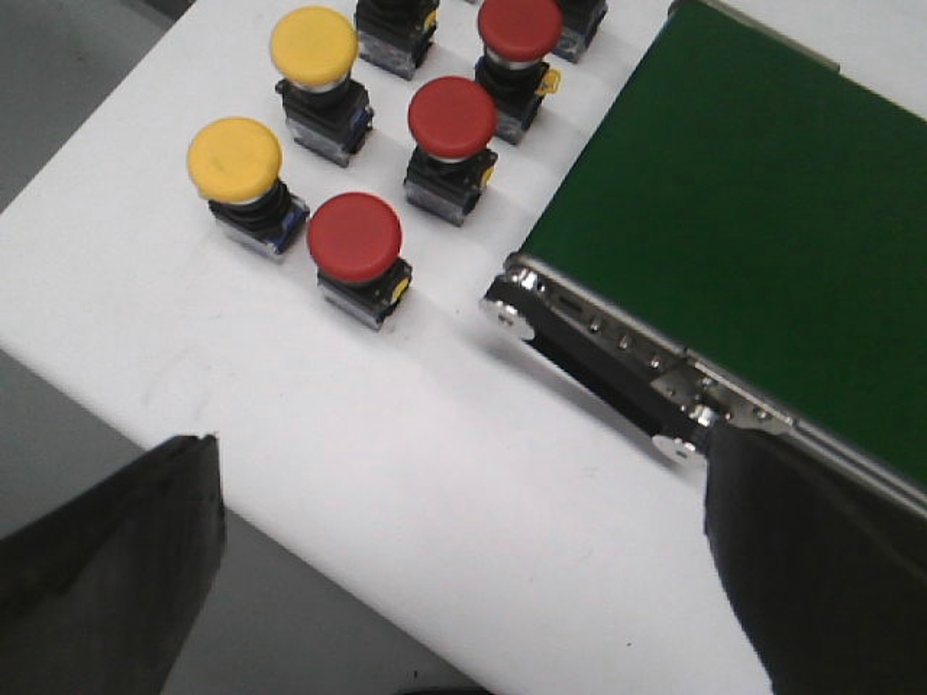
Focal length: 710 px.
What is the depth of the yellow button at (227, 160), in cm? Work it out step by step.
Actual size ≈ 3.7 cm
Edges: (187, 160), (281, 160)
Size in the image = 281 - 187 = 94 px
Distance from the camera = focal length * actual size / size in the image = 710 * 3.7 / 94 = 27.9 cm
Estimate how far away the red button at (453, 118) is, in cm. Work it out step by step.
Actual size ≈ 3.7 cm
Edges: (409, 118), (496, 118)
Size in the image = 496 - 409 = 87 px
Distance from the camera = focal length * actual size / size in the image = 710 * 3.7 / 87 = 30.2 cm
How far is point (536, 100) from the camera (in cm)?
35.8
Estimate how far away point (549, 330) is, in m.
0.286
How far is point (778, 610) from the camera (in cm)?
9.0
